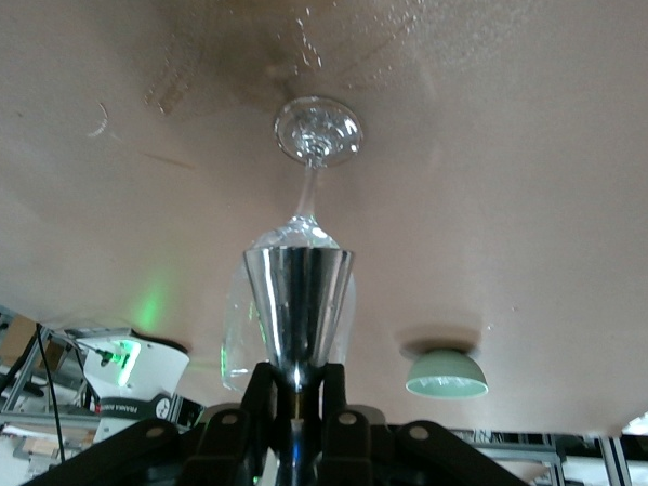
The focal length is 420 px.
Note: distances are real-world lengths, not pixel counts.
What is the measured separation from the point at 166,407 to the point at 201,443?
0.777m

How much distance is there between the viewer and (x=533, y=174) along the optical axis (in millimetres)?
341

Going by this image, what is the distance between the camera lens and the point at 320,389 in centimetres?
14.4

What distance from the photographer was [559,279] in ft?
1.555

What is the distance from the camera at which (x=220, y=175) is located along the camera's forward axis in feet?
1.254

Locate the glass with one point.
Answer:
(317, 132)

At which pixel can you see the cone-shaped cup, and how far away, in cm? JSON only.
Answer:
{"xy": [299, 299], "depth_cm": 14.0}

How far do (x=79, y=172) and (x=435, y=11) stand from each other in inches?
13.49

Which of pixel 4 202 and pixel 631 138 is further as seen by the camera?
pixel 4 202

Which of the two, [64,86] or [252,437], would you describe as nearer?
[252,437]

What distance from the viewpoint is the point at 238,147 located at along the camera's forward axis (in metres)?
0.349

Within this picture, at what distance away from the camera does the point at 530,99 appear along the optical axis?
0.283m

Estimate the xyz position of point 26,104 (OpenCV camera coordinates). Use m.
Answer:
(-0.236, -0.110, 0.331)

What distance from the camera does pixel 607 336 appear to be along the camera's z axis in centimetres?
59.2

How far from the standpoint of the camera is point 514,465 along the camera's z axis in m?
1.850

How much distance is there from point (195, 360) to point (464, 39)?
0.845 metres

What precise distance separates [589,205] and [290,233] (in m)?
0.268

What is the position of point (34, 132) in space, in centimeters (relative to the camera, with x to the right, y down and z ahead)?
(-24.8, -9.4, 35.6)
